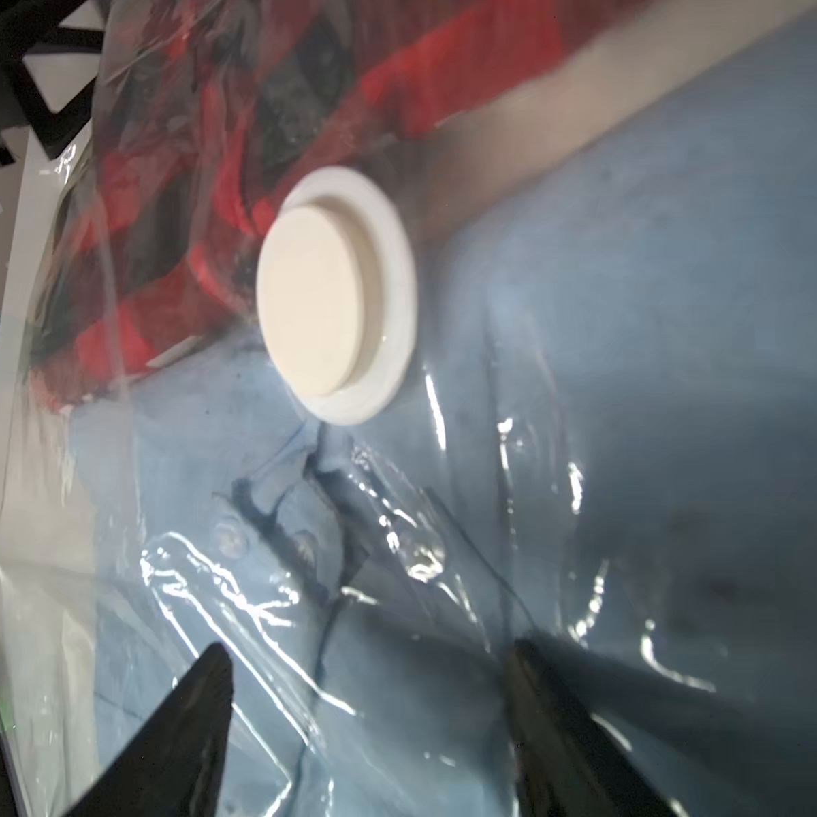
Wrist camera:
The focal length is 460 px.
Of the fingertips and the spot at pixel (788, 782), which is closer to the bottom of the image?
The spot at pixel (788, 782).

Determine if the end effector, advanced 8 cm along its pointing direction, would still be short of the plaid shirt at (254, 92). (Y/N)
Y.

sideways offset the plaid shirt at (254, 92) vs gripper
3 cm to the left.

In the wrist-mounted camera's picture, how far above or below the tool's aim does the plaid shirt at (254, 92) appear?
11 cm up.

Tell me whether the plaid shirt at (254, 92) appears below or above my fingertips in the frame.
Above.

